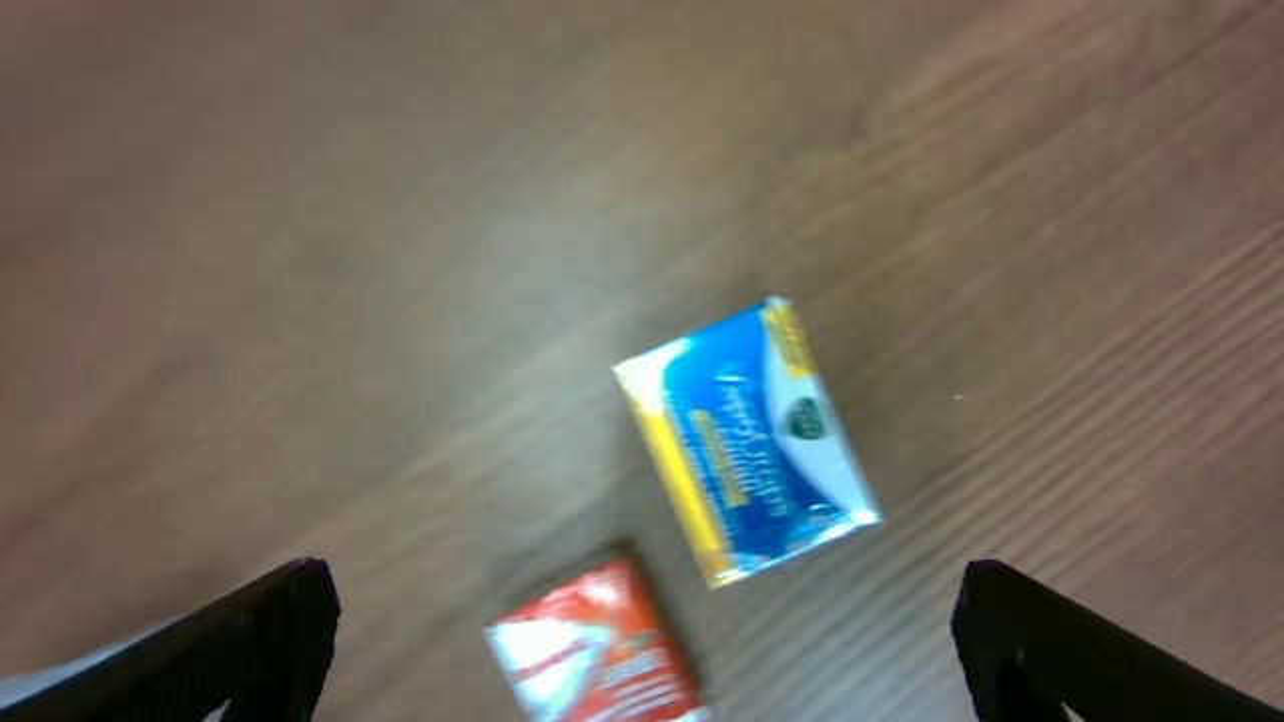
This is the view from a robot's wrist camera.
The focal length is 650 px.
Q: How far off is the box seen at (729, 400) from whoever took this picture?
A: Depth: 29.7 centimetres.
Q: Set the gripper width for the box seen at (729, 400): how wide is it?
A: Somewhere near 8.3 centimetres.
